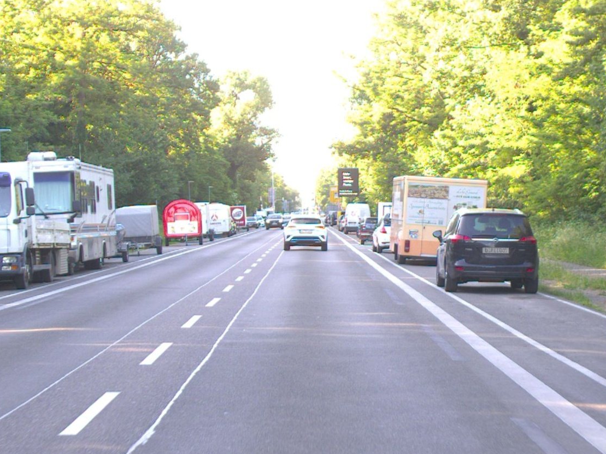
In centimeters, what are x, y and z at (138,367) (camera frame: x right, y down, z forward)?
(-161, 137, 1834)

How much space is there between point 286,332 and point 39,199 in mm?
18838

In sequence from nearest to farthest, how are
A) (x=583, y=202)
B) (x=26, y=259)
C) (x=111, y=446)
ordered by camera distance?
(x=111, y=446), (x=26, y=259), (x=583, y=202)

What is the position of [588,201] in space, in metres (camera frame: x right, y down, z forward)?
(11.47, -1.02, 75.17)

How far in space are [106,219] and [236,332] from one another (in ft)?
98.1

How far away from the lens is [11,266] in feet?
132

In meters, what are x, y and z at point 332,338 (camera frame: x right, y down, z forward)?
(0.36, 1.34, 22.61)

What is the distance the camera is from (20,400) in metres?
15.3

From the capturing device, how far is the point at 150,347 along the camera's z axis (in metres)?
20.9

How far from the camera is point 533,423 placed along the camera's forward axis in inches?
538

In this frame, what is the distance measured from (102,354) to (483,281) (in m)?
18.0

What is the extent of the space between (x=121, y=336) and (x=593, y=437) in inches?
437

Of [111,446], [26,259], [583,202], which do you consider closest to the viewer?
[111,446]

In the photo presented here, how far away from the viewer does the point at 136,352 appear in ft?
65.5

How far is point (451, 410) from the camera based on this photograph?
14482 millimetres

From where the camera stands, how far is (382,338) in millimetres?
22726

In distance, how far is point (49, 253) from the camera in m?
42.6

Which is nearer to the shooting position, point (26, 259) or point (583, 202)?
point (26, 259)

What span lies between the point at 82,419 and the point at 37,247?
27218 mm

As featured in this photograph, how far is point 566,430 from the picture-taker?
13237 mm

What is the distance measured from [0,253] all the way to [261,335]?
718 inches
